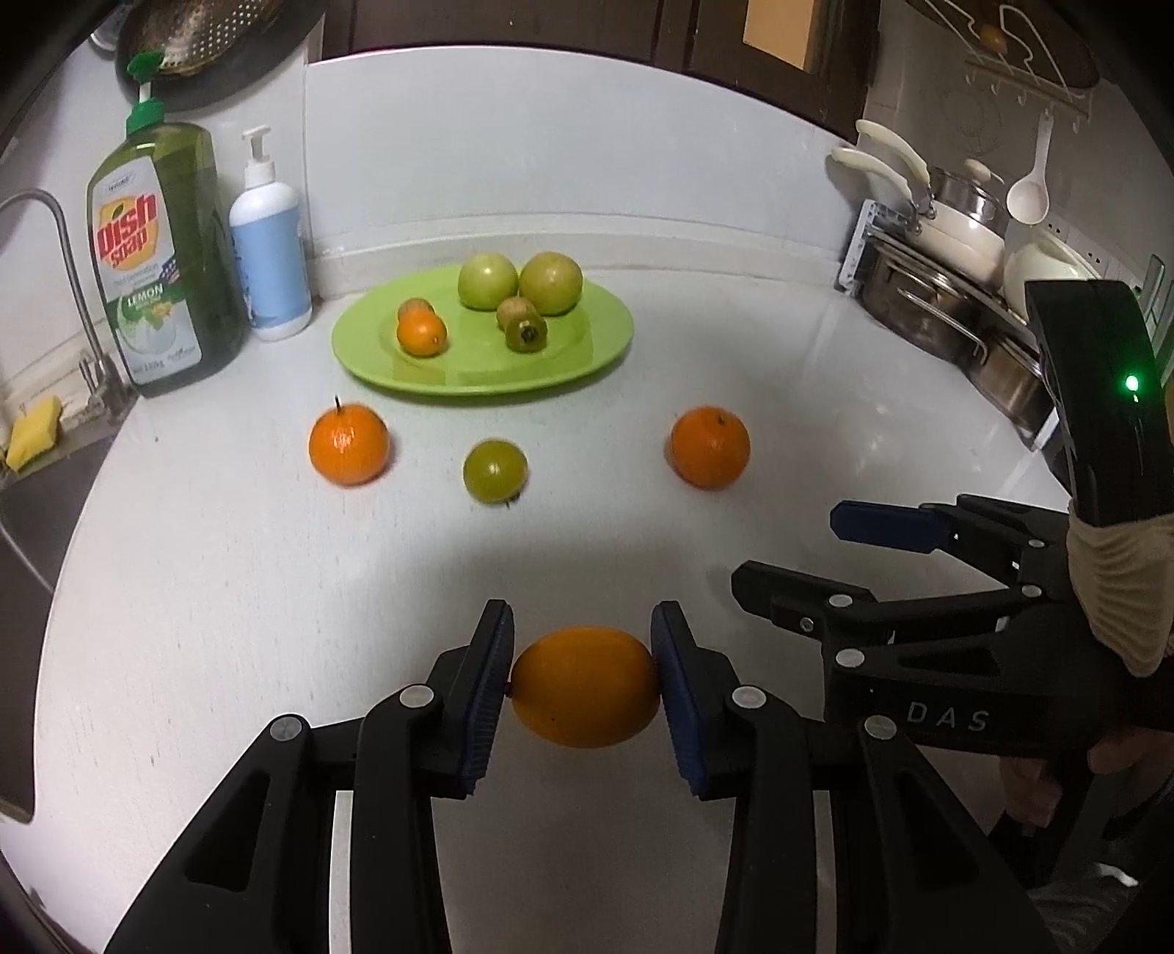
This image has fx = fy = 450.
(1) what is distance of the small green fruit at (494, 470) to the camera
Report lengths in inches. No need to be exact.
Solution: Approximately 8 inches
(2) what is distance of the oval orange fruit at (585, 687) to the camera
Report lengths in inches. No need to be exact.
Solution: Approximately 4 inches
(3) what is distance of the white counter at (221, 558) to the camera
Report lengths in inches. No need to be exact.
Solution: Approximately 6 inches
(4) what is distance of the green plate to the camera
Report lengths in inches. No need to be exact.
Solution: Approximately 11 inches
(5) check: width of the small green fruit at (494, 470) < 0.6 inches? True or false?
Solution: False
